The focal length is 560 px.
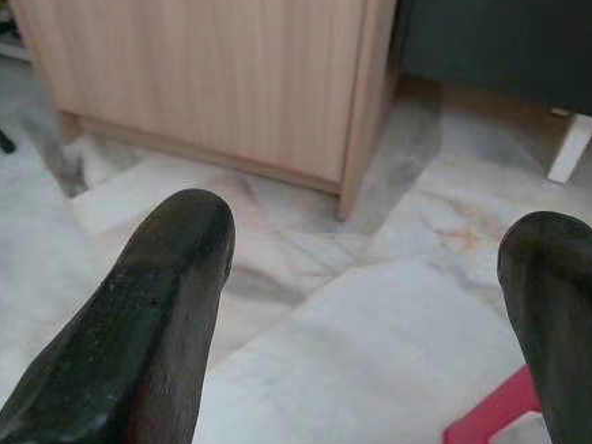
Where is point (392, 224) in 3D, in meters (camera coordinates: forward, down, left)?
(0.946, 0.003, -0.167)

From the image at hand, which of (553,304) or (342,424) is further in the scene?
(342,424)

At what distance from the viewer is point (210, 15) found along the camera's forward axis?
748mm

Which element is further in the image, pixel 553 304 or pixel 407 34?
pixel 407 34

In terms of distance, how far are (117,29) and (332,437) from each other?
2.129 feet

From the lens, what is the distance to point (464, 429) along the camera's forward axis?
641 millimetres

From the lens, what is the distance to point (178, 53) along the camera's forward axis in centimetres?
81.2

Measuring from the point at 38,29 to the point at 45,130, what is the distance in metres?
0.249

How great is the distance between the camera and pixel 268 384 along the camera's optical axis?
748 mm

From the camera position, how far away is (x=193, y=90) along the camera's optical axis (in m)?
0.851

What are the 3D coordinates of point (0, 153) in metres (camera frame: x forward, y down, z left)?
(1.021, -0.125, 0.534)

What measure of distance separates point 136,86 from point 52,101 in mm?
188

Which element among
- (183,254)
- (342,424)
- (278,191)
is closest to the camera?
(183,254)

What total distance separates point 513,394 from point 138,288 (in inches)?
21.21

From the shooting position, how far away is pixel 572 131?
37.04 inches

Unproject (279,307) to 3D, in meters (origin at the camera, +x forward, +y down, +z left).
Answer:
(0.828, 0.127, 0.024)

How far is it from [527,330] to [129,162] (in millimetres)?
993

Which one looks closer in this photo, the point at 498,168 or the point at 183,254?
the point at 183,254

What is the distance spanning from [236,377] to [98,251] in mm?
310

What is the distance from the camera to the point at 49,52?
35.13 inches

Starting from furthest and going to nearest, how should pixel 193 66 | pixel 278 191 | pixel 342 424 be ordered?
1. pixel 278 191
2. pixel 193 66
3. pixel 342 424

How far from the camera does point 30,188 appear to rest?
965 mm

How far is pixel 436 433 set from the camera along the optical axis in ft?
2.324
